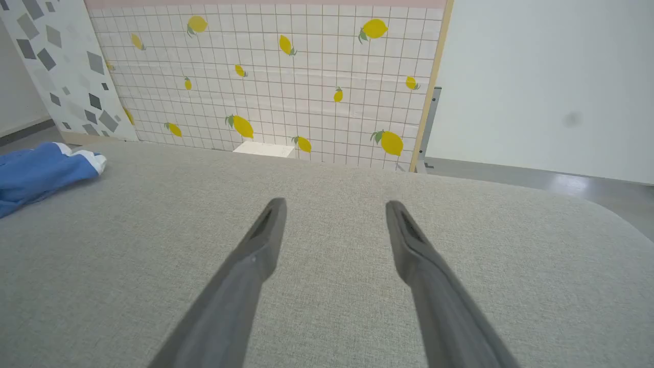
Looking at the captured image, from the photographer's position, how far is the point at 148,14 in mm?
847

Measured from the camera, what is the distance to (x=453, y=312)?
2.48 inches

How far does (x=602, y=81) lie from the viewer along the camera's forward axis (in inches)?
31.48

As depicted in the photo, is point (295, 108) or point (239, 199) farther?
point (295, 108)

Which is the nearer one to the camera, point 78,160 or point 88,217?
point 88,217

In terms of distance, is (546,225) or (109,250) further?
(546,225)

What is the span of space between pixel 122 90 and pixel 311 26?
2.855ft

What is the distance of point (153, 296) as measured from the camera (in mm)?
231

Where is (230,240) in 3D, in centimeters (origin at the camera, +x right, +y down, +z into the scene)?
(-10.9, 6.5, 28.6)

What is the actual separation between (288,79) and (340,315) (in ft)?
2.670

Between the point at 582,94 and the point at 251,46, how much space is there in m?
1.138

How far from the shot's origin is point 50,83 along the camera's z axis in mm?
1111

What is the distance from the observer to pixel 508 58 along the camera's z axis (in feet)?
2.735

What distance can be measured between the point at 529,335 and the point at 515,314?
0.72 inches

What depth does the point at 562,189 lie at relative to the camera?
0.974 meters

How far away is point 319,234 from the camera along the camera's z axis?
29.7cm

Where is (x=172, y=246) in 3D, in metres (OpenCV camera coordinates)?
(-0.171, 0.070, 0.278)

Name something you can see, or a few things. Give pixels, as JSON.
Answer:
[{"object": "garment", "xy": [41, 171]}]
